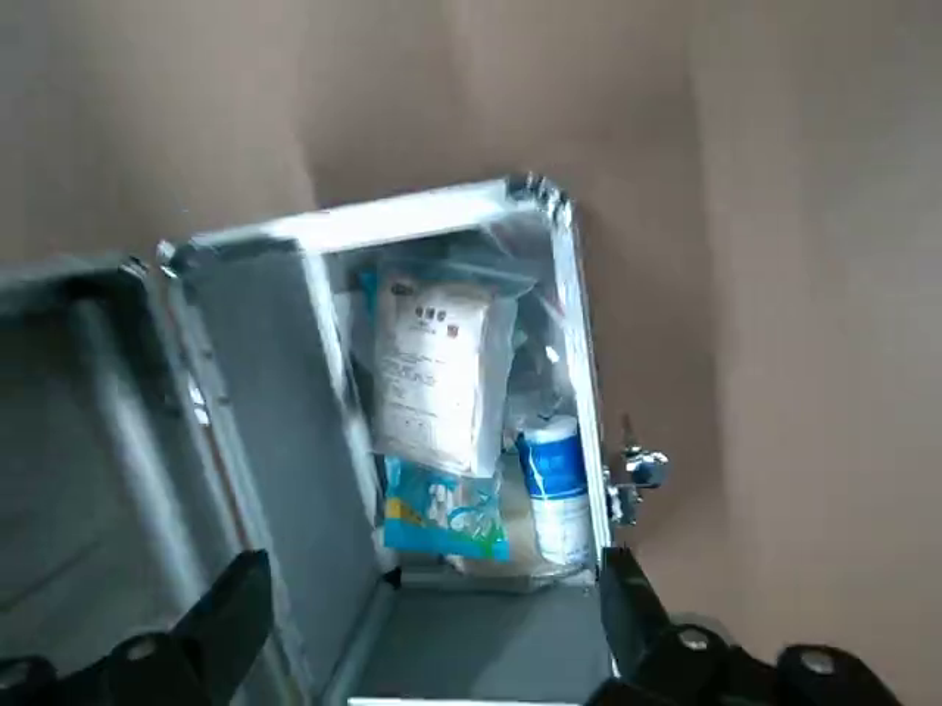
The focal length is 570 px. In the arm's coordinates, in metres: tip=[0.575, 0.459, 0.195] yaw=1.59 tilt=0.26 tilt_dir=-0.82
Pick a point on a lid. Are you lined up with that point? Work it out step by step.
Lid: pixel (89, 487)
Spot straight below the gripper: (519, 362)
Gap right in the picture ≈ -0.148 m
Gap up in the picture ≈ -0.013 m
Picture right, in the arm's axes = (cos(yaw), sin(yaw)) = (cos(1.59), sin(1.59)) = (-0.019, 1.000)
Picture up, in the arm's axes = (-sin(yaw), cos(yaw)) = (-1.000, -0.019)
Move = gap right · picture right + gap up · picture up = -0.148 · (-0.019, 1.000) + (-0.013) · (-1.000, -0.019) = (0.016, -0.148) m
New position = tip + move = (0.575, 0.459) + (0.016, -0.148) = (0.591, 0.311) m
Length of the move = √(0.016² + (-0.148)²) = 0.149 m
Lined up (within 0.02 m)? 0.149 ≥ 0.02, so no
